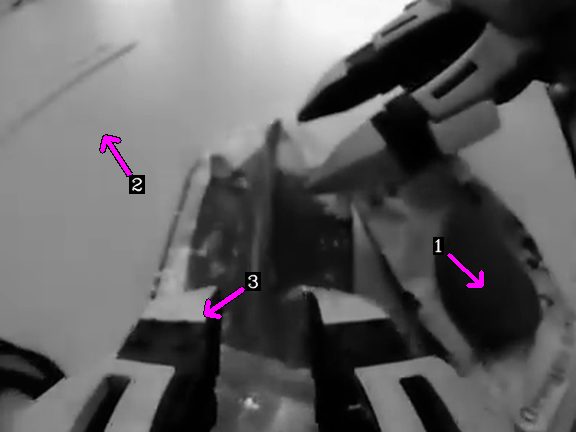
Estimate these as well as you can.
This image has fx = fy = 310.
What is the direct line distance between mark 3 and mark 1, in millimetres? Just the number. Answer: 156
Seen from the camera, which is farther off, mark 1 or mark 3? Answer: mark 1
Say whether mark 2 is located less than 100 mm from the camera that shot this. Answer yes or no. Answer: No.
